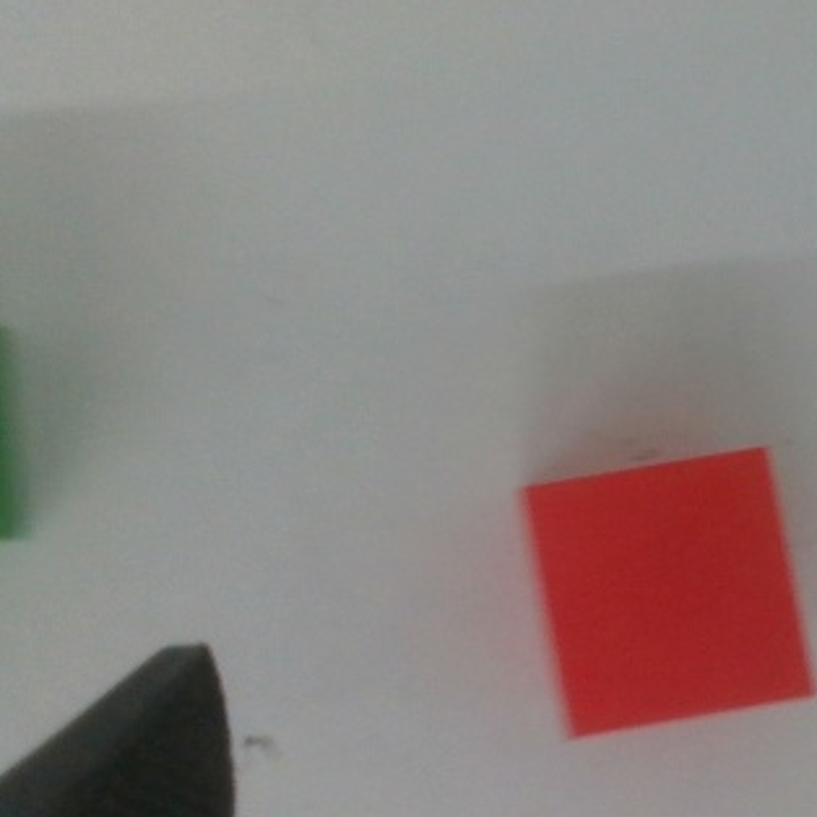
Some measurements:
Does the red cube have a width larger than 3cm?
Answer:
yes
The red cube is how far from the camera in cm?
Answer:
22.4cm
